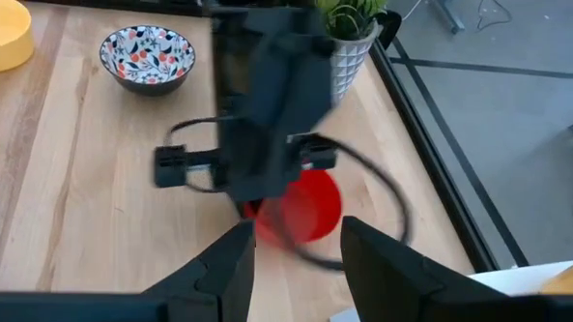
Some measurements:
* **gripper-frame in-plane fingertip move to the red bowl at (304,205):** 3.5 cm to the right; 10.6 cm down
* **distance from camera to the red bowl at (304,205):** 36.9 cm
